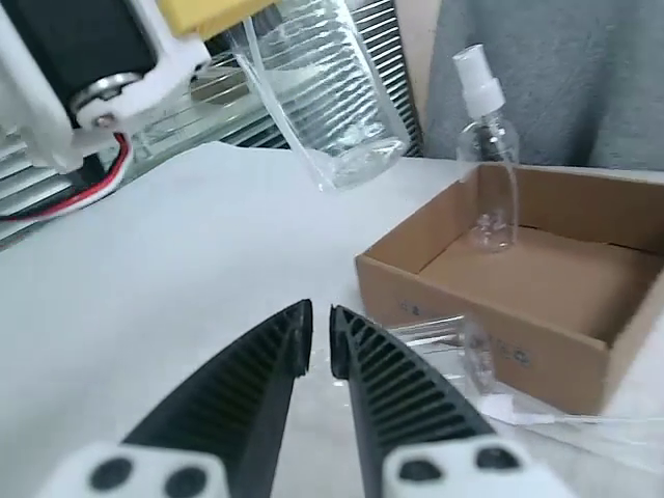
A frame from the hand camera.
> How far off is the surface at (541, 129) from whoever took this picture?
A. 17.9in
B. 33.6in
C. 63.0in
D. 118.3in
A.
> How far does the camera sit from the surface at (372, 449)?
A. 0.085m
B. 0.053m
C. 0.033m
A.
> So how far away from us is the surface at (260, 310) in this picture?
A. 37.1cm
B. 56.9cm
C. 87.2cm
A.
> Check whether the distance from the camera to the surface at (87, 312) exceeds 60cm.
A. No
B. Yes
A.
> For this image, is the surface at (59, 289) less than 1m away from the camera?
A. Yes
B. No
A.
